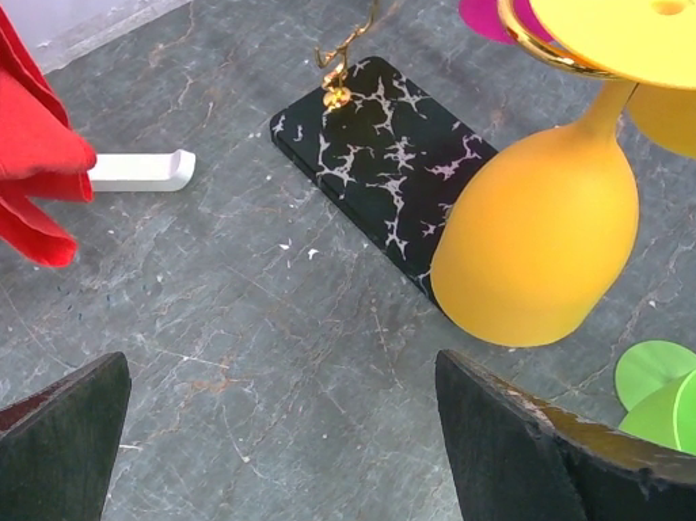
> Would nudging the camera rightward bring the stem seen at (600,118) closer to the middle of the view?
Yes.
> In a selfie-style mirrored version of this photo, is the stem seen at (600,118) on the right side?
No.
